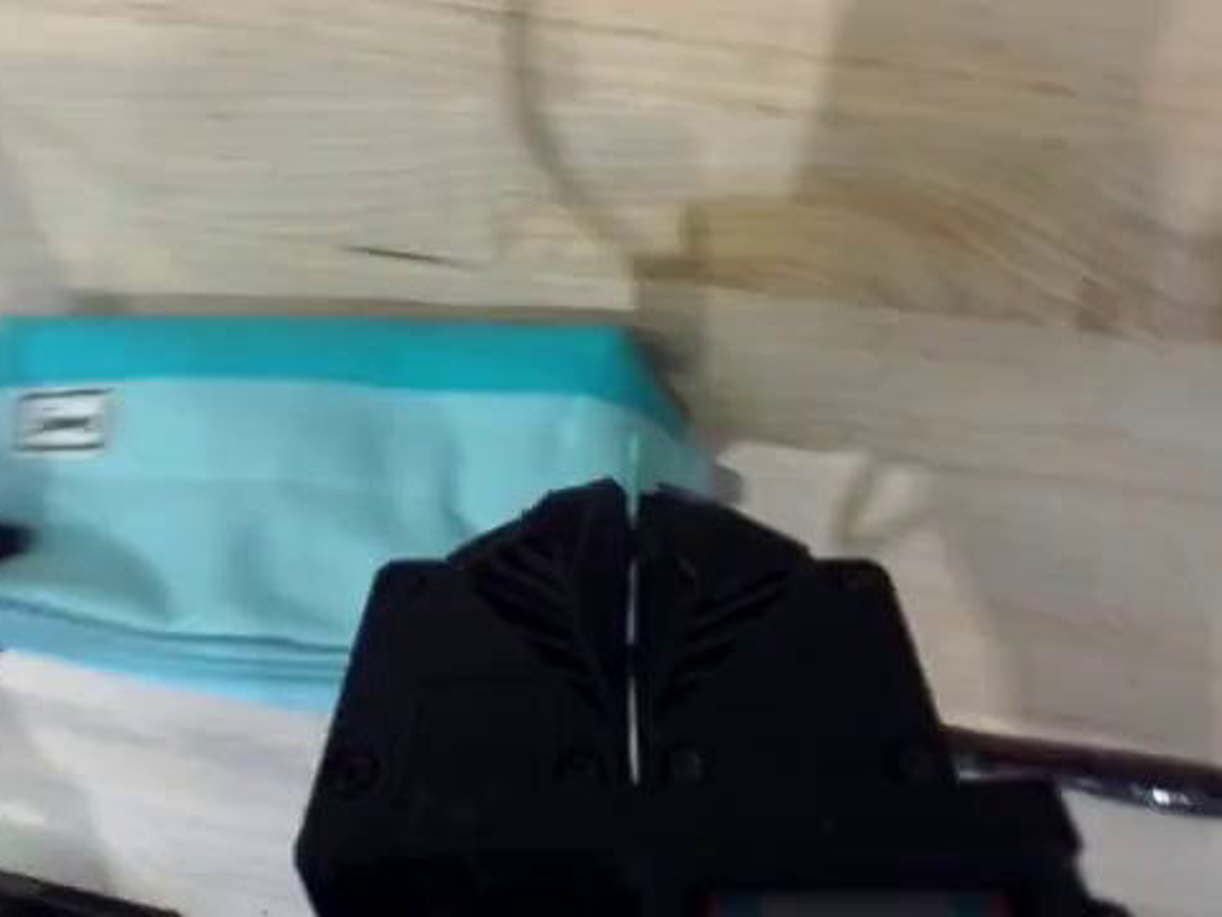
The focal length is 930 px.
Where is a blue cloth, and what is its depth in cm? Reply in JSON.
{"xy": [232, 459], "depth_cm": 24.9}
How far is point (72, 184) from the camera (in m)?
0.28
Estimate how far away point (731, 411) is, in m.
0.27
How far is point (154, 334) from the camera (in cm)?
27.3
